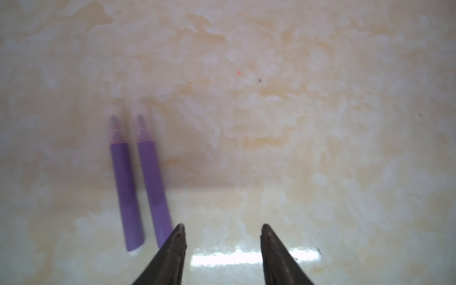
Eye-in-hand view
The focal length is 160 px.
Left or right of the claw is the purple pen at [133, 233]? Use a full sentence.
Relative to the end effector, the purple pen at [133, 233] falls on the left.
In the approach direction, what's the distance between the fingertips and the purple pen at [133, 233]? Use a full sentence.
Along where the gripper points, the separation between its tips and the purple pen at [133, 233] is 3.6 cm.
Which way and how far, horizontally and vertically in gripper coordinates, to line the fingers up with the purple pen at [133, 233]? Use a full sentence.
To line the gripper up with the purple pen at [133, 233] in its own frame, it should move 7.9 cm to the left and 4.7 cm down.
